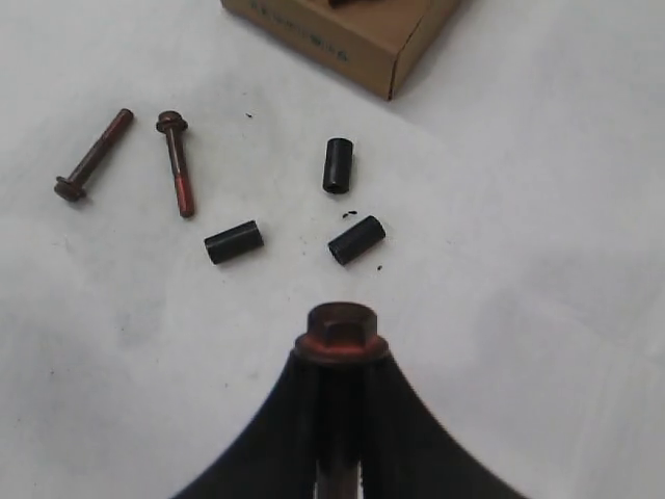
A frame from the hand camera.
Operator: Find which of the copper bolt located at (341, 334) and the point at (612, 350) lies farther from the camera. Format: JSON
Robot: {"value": "point at (612, 350)"}
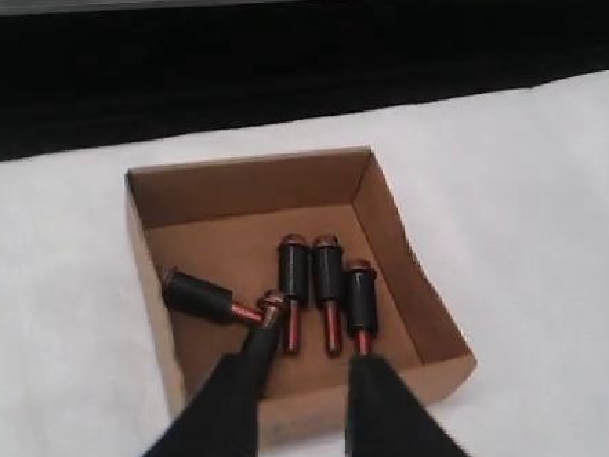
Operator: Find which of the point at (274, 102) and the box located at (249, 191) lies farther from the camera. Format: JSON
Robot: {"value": "point at (274, 102)"}
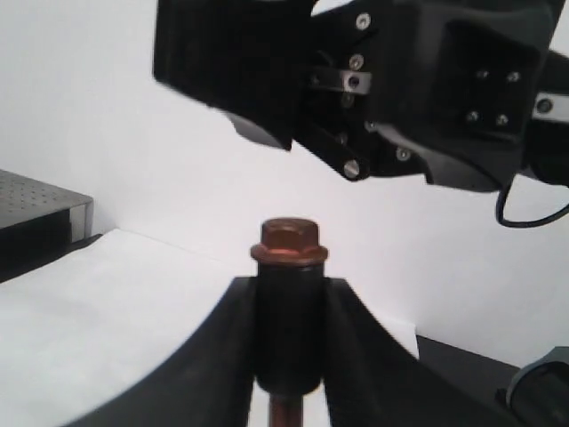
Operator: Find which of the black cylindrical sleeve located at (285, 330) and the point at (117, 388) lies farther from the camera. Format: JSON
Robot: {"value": "point at (117, 388)"}
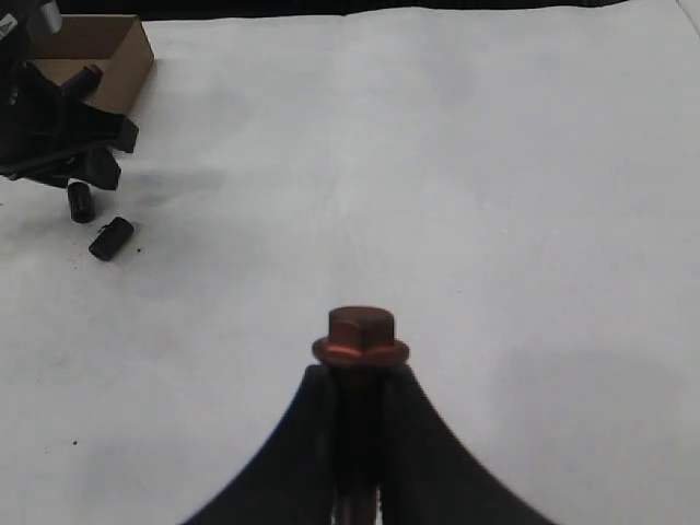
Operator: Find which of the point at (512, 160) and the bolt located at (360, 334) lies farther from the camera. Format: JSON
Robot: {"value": "point at (512, 160)"}
